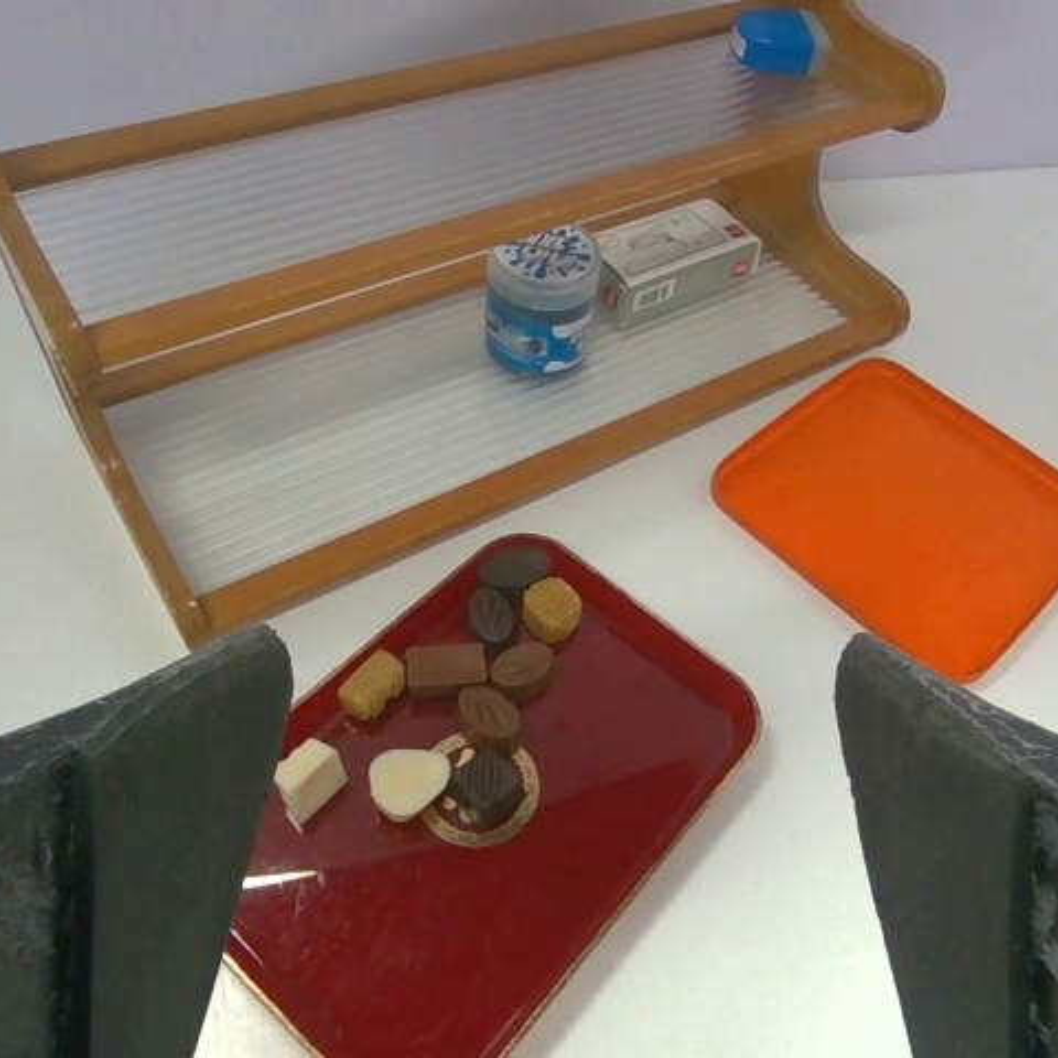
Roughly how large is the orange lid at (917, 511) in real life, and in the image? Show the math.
Physical size ≈ 18.6 cm
Edges: (792, 410), (1039, 611)
Size in pixels = √((1039 − 792)² + (611 − 410)²) = 318 px
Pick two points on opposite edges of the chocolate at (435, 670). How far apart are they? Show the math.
Physical size ≈ 3.7 cm
Edges: (406, 673), (485, 667)
Size in pixels = √((485 − 406)² + (673 − 667)²) = 79 px
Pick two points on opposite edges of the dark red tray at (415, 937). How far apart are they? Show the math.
Physical size ≈ 16.6 cm
Edges: (312, 693), (604, 927)
Size in pixels = √((604 − 312)² + (927 − 693)²) = 374 px
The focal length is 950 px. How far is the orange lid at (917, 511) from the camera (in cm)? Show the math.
Depth = focal length × physical size ÷ size in pixels = 950 × 18.6 ÷ 318 = 55.6 cm
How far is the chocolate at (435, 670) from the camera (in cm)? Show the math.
Depth = focal length × physical size ÷ size in pixels = 950 × 3.7 ÷ 79 = 44.5 cm
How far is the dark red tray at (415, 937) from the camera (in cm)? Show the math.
Depth = focal length × physical size ÷ size in pixels = 950 × 16.6 ÷ 374 = 42.2 cm
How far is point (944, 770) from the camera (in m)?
0.102
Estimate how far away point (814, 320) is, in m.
0.660
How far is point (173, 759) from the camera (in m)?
0.108
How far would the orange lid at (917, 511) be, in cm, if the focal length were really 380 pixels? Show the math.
Depth = focal length × physical size ÷ size in pixels = 380 × 18.6 ÷ 318 = 22.2 cm
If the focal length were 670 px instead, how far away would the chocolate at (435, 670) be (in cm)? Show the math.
Depth = focal length × physical size ÷ size in pixels = 670 × 3.7 ÷ 79 = 31.4 cm
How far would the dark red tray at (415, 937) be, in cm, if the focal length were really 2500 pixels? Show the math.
Depth = focal length × physical size ÷ size in pixels = 2500 × 16.6 ÷ 374 = 111.0 cm
